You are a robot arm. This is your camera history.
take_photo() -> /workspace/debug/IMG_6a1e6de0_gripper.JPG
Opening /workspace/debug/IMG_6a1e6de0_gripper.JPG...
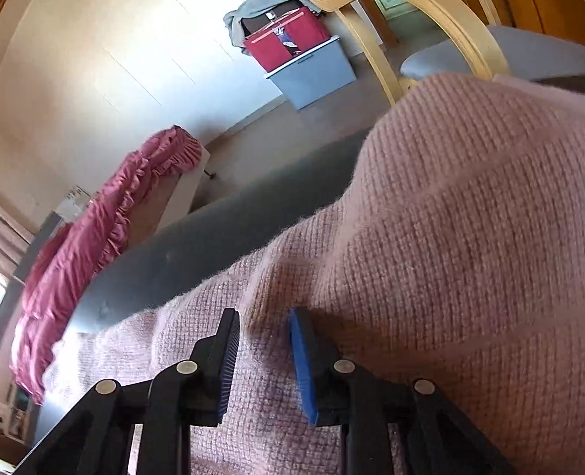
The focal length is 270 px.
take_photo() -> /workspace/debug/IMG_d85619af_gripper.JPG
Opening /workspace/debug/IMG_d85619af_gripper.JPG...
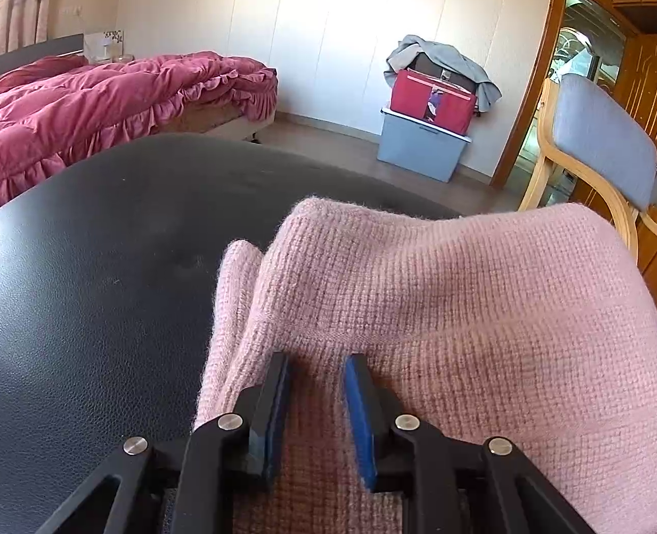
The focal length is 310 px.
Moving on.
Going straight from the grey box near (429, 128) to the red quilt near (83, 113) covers 1665 mm.
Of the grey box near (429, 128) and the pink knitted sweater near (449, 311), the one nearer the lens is the pink knitted sweater.
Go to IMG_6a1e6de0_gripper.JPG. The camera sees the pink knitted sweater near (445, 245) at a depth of 87 mm.
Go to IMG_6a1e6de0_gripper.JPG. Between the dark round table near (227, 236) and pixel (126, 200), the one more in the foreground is the dark round table near (227, 236).
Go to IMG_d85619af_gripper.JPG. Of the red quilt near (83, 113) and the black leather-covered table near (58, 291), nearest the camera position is the black leather-covered table.
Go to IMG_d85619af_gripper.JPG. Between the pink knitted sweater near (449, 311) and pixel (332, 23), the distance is 2317 mm.
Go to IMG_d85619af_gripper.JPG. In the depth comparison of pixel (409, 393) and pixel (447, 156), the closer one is pixel (409, 393).
